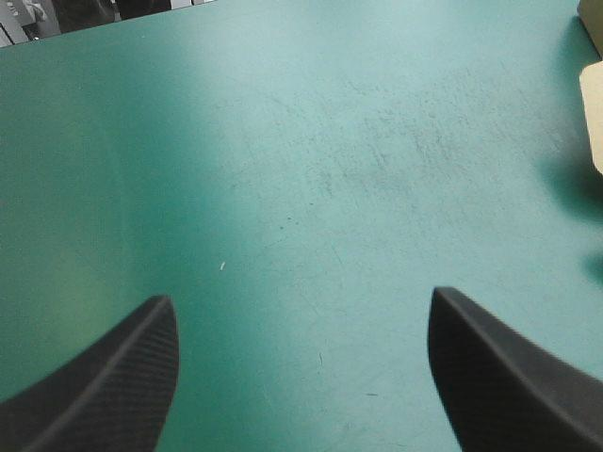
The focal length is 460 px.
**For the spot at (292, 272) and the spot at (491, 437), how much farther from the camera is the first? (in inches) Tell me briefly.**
I'd say 14.3 in.

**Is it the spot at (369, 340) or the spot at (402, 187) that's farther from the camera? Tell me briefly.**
The spot at (402, 187), it's more distant.

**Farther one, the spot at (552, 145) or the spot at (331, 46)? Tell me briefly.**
The spot at (331, 46) sits farther back.

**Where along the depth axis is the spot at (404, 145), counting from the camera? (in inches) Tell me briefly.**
The depth is 20.9 in.

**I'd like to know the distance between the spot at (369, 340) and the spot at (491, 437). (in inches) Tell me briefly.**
Just about 13.1 in.

